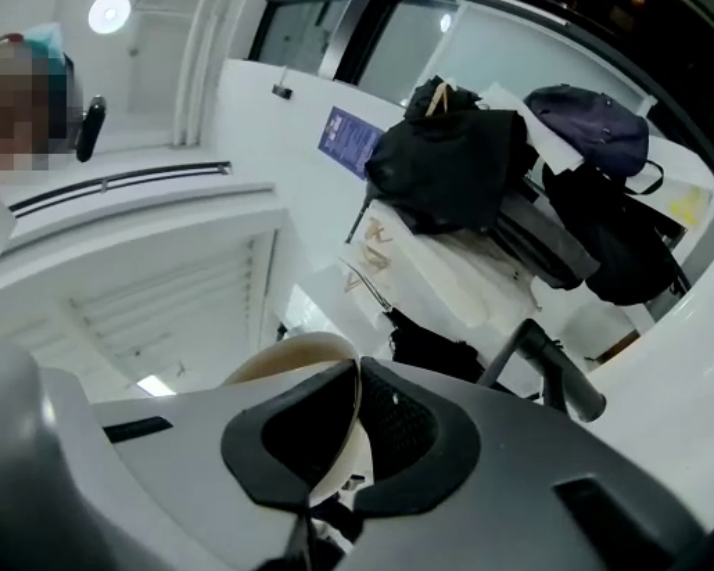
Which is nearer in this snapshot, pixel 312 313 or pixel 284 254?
pixel 312 313

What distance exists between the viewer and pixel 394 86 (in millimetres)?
1074

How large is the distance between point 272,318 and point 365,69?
3.139 m

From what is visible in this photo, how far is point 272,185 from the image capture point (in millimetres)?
1666

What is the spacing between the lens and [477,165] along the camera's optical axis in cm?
42.2

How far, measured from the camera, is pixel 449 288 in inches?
24.38

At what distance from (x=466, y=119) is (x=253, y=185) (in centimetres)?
169.7

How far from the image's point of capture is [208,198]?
1.335 meters

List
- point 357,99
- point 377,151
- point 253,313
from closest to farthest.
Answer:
point 377,151 → point 357,99 → point 253,313

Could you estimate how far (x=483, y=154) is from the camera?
403mm

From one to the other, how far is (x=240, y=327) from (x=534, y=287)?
353.6 centimetres

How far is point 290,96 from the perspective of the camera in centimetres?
115.2

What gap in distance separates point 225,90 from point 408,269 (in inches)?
119.14

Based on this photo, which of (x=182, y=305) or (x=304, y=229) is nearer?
(x=304, y=229)

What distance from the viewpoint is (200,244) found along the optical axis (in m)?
1.314

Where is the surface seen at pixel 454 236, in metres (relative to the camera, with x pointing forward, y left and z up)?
(0.709, -0.356, 0.175)

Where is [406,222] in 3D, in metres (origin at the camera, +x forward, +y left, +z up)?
(0.686, -0.173, 0.215)

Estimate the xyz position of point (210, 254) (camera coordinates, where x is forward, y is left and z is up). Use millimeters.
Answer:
(1739, 1402, 266)

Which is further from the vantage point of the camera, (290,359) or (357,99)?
(357,99)

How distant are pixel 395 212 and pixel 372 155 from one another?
0.901ft

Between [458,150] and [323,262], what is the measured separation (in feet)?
4.192

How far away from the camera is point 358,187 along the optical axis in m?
1.129

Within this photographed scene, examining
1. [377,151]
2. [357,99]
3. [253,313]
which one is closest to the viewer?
[377,151]
